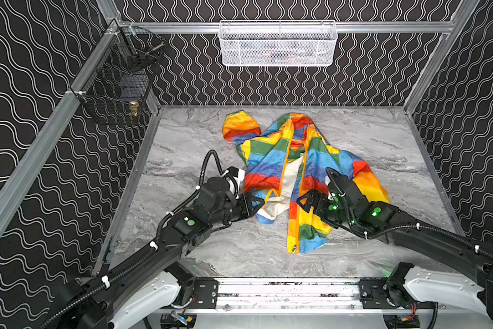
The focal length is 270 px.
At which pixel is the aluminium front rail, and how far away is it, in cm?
(258, 297), 76.3 cm
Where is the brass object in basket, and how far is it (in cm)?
(133, 104), 82.7 cm
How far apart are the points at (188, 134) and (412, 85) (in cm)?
99.9
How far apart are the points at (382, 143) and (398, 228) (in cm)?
60.6
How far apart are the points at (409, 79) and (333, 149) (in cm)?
47.7
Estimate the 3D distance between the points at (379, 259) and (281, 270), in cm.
30.3
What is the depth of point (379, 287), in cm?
77.1
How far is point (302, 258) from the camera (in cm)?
81.7
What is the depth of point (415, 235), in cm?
52.6
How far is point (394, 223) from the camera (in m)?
0.566
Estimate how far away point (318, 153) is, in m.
0.987
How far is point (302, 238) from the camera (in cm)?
84.3
